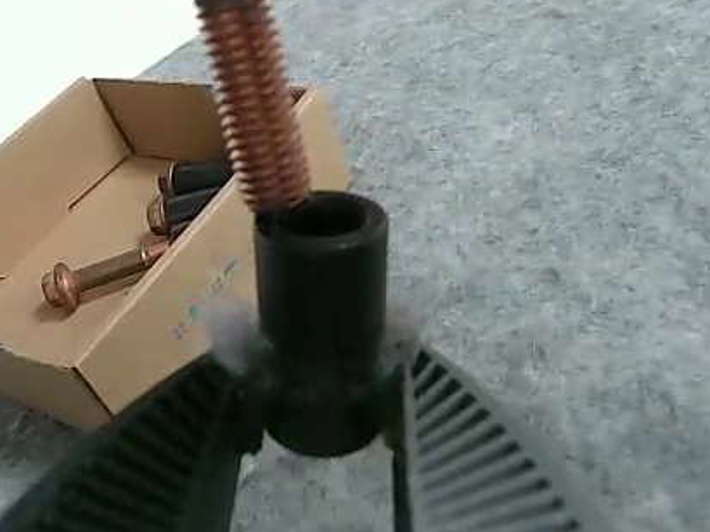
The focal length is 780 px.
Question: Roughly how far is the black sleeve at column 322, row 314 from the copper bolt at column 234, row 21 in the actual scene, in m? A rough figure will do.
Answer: 0.04

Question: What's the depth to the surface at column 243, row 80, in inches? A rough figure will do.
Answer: 4

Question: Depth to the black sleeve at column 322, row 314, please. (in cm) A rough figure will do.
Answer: 11

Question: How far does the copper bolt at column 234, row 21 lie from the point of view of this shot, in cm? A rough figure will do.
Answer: 9

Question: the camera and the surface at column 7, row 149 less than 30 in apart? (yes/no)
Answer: yes

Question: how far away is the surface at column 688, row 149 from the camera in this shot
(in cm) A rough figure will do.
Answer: 30

